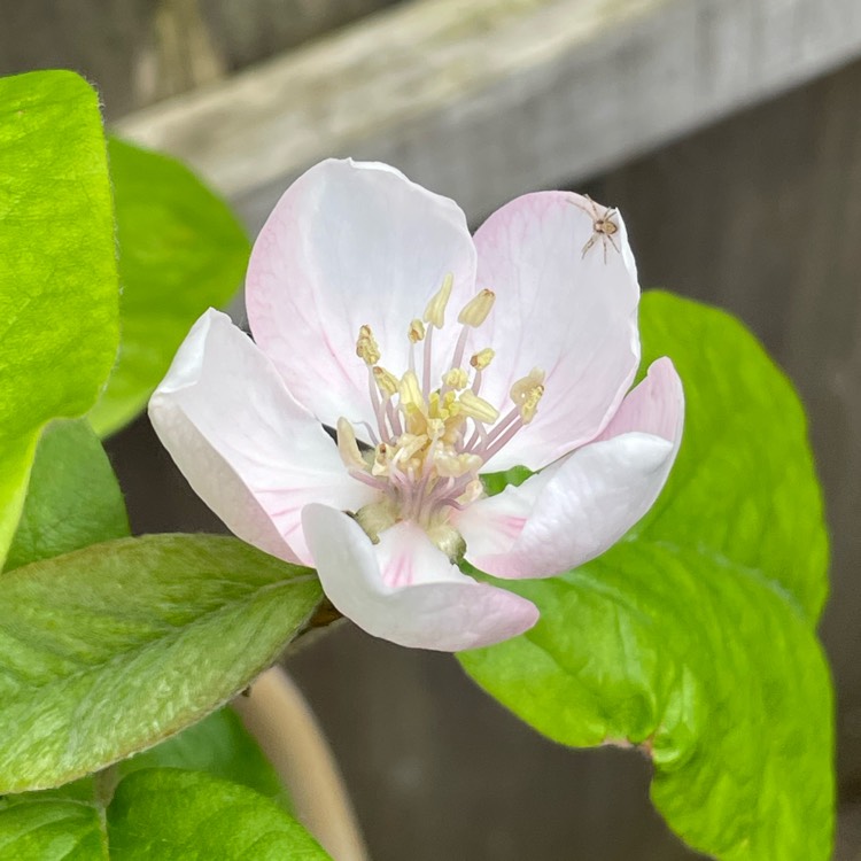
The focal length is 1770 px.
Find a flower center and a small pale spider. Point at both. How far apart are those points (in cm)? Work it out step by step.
Flower center: pixel (432, 426), depth ~ 16.3 cm
Small pale spider: pixel (600, 226), depth ~ 14.6 cm
Difference across the image ~ 2.2 cm
Depth difference = 16.3 - 14.6 = 1.7 cm
Straight-line distance = sqrt(difference across the image**2 + depth difference**2) = sqrt(2.2**2 + 1.7**2) = 2.8 cm
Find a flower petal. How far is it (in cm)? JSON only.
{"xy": [558, 320], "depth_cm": 15.7}
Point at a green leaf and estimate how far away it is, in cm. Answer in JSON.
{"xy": [738, 452], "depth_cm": 18.1}
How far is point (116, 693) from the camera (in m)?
0.14
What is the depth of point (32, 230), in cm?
13.9
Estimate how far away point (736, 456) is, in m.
0.18
